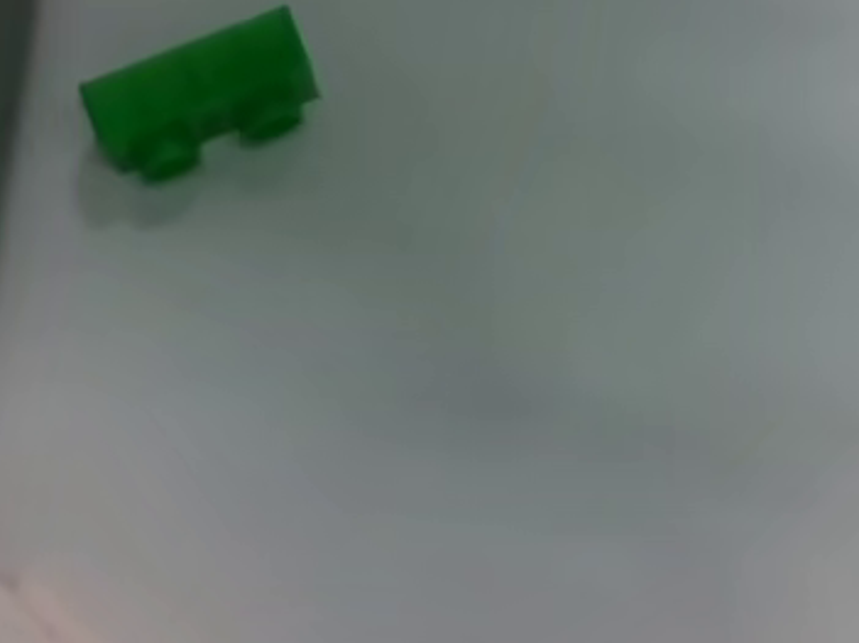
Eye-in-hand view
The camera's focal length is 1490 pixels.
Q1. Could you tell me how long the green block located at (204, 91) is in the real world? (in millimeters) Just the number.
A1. 32

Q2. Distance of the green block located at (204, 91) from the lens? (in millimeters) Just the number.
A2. 205

